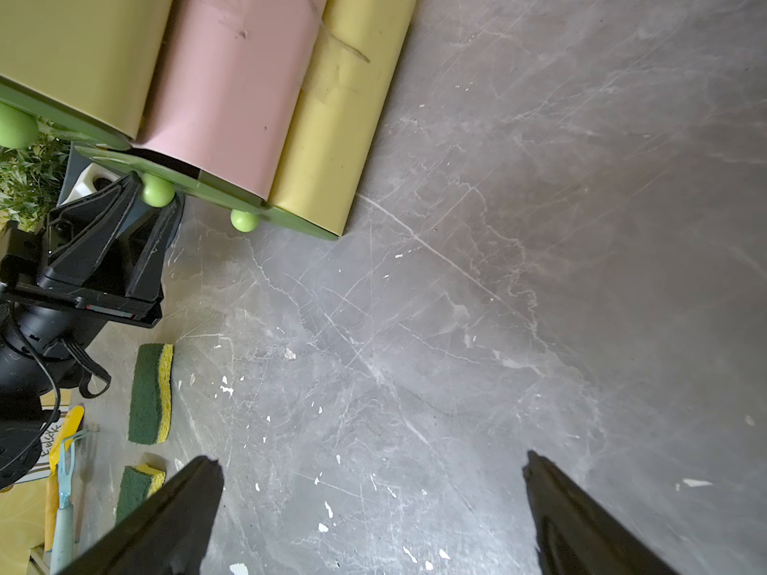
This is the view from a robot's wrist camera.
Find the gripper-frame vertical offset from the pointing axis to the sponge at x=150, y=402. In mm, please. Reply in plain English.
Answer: The up/down offset of the sponge at x=150, y=402 from the tool axis, in the gripper's frame, is 197 millimeters down.
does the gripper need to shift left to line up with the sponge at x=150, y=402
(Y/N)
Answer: Y.
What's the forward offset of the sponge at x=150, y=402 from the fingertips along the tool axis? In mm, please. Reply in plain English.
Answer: Depth-wise, along the approach, the sponge at x=150, y=402 lies in front of the fingers by 225 millimeters.
